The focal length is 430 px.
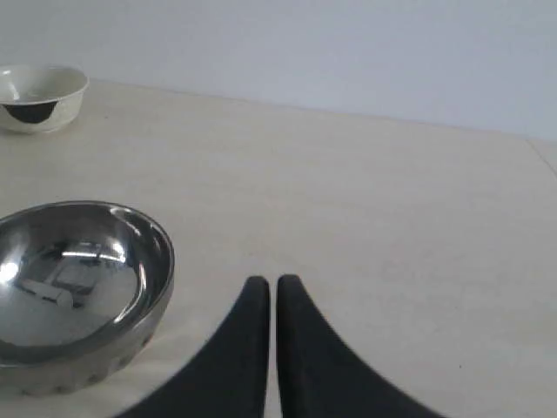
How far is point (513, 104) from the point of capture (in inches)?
25.85

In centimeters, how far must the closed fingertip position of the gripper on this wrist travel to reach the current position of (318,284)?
25.8

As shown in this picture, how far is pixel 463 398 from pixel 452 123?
18.93 inches

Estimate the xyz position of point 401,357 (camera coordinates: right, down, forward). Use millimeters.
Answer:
(92, 123, 320)

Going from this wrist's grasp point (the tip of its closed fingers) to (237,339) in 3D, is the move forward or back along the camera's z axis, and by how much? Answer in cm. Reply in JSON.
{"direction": "back", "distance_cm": 3.8}

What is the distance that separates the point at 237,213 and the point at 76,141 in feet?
0.75

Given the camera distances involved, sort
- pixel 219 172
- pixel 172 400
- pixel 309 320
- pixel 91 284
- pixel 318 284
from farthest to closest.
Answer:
pixel 219 172 > pixel 318 284 > pixel 91 284 > pixel 309 320 > pixel 172 400

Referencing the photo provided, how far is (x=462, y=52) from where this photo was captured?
2.023ft

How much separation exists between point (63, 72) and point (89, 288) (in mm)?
357

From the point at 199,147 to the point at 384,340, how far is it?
32.9 centimetres

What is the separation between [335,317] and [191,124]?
35.9 centimetres

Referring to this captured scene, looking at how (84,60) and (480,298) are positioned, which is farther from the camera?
(84,60)

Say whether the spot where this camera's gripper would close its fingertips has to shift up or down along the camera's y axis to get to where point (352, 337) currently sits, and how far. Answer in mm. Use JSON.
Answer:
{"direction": "down", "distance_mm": 80}

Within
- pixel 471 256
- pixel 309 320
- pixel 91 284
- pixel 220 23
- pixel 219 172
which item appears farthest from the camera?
pixel 220 23

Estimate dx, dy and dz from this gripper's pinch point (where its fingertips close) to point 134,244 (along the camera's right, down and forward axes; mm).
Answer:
(-106, 8, 201)

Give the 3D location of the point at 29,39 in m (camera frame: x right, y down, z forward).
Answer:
(-0.371, -0.227, 0.648)

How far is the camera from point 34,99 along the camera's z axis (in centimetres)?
57.0

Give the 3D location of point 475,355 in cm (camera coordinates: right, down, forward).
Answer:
(15.1, 12.5, 33.0)

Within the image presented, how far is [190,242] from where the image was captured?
0.40m

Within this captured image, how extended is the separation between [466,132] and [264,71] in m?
0.34

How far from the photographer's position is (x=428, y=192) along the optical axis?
0.52m

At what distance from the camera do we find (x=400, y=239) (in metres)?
0.44

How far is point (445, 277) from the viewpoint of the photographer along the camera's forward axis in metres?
0.40

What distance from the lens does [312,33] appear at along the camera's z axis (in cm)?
61.3

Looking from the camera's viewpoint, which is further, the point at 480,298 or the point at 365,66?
the point at 365,66

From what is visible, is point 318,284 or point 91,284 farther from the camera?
point 318,284

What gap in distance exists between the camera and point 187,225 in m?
0.41
